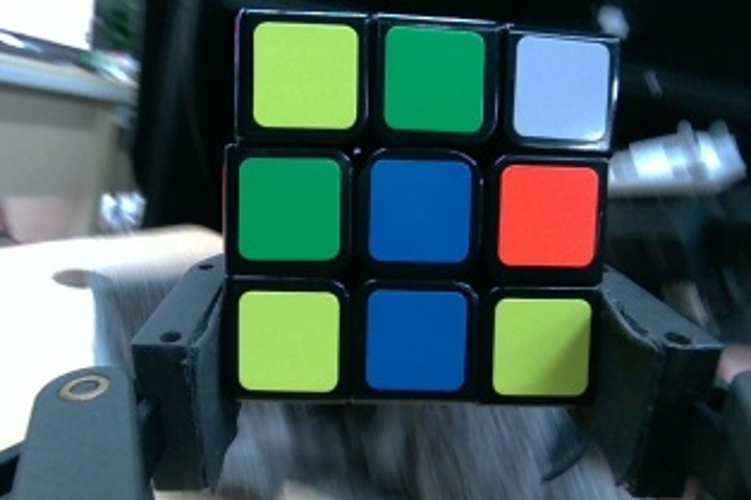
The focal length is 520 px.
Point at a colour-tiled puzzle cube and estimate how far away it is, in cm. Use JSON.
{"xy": [417, 156], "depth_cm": 8.1}
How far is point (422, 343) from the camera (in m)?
0.084
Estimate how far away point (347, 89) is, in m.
0.080
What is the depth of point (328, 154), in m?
0.081
